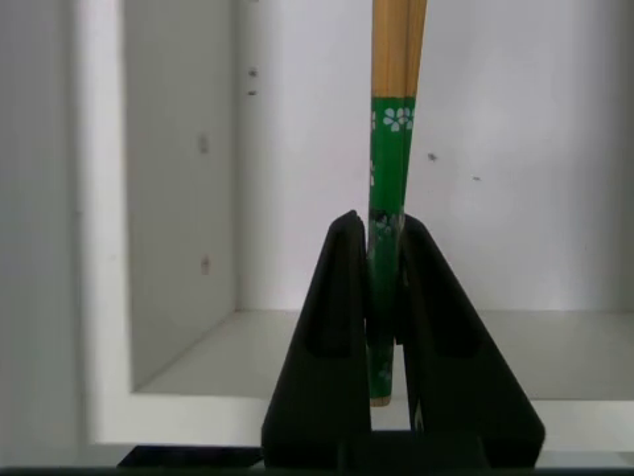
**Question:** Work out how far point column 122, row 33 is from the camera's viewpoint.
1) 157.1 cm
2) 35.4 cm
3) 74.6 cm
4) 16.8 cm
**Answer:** 4)

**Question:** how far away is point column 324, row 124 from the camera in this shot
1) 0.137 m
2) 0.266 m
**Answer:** 2)

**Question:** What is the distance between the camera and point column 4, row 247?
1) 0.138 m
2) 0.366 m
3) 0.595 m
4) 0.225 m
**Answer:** 1)

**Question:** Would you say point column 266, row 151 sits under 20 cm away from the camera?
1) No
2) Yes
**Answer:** 1)

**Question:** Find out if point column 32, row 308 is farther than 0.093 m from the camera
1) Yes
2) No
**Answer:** 1)

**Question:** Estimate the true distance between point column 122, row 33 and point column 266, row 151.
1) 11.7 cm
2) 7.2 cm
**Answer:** 1)

